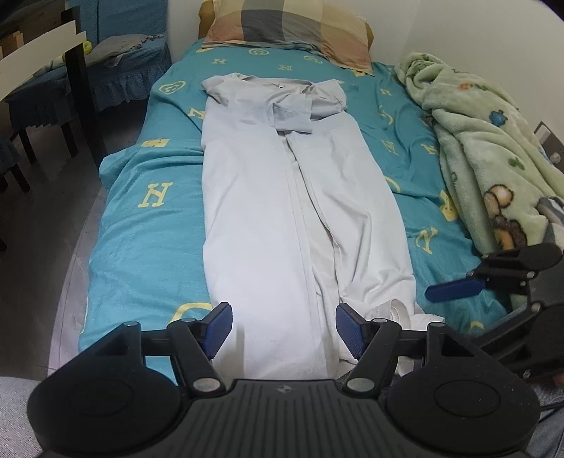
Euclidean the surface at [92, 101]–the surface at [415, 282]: 37.4 in
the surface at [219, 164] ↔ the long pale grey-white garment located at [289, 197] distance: 4.1 in
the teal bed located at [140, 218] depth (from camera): 11.8 in
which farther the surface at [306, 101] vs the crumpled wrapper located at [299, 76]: not in frame
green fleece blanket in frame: yes
